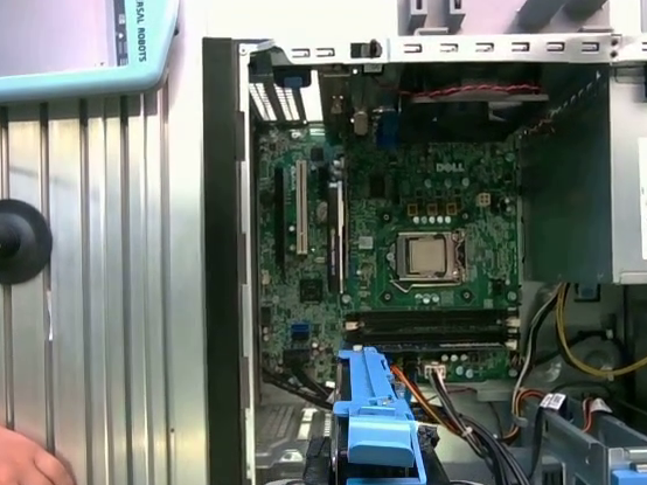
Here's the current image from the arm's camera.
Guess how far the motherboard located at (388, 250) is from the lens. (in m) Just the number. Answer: 0.434
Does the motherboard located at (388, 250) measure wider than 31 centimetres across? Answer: no
